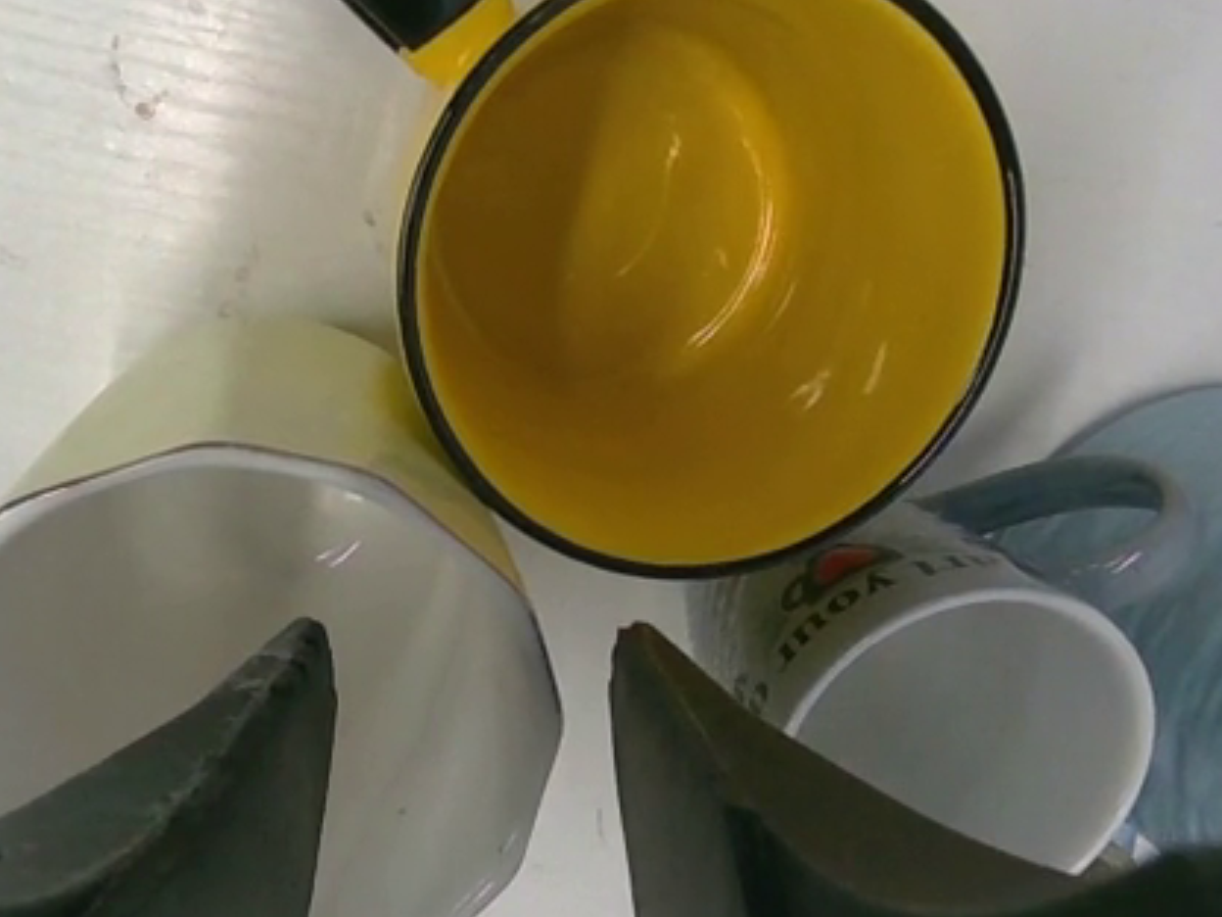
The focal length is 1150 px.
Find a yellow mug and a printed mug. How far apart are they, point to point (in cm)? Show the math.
Yellow mug: at (715, 239), depth ~ 23.4 cm
Printed mug: at (950, 709), depth ~ 22.6 cm
Offset across the image ~ 10.5 cm
Depth offset = 23.4 - 22.6 = 0.8 cm
Straight-line distance = sqrt(offset across the image**2 + depth offset**2) = sqrt(10.5**2 + 0.8**2) = 10.5 cm
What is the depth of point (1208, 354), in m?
0.26
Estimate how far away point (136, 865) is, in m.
0.07
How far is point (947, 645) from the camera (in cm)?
22.6
